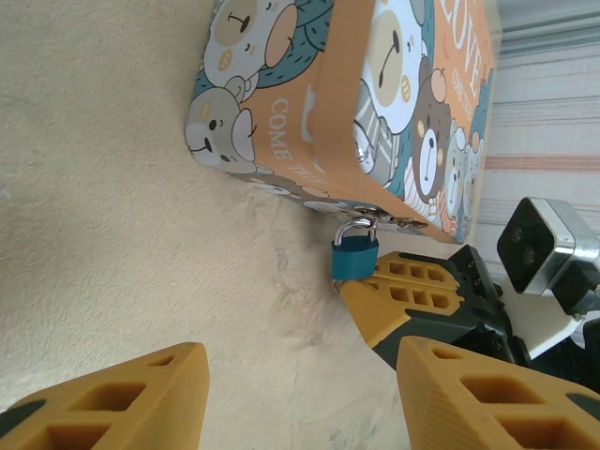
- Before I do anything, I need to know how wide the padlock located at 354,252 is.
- about 1.0 inches
